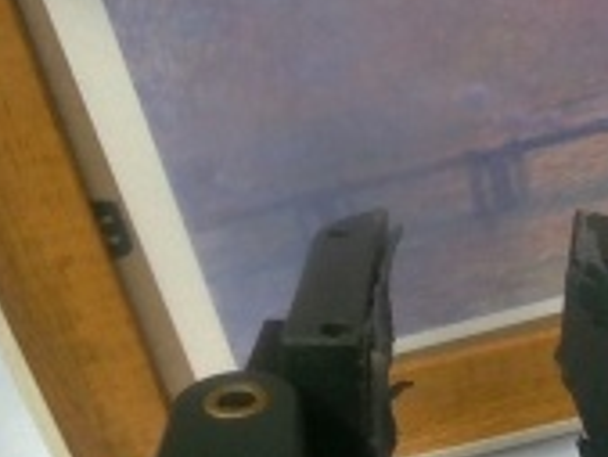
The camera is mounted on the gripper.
[request] Measure how far point (199, 430) and point (170, 106) are from each other. [cm] A rough figure will do. Just the number.
[reply] 11
[request] Seen from the camera, which is farther off, point (206, 196) or point (199, 430)?
[reply] point (206, 196)
[request] What's the range from the camera to point (217, 95)? [cm] A rough figure will do. Just the number.
[reply] 17
[request] Compare the depth of point (336, 318) and point (170, 106). Which is farther?
[reply] point (170, 106)
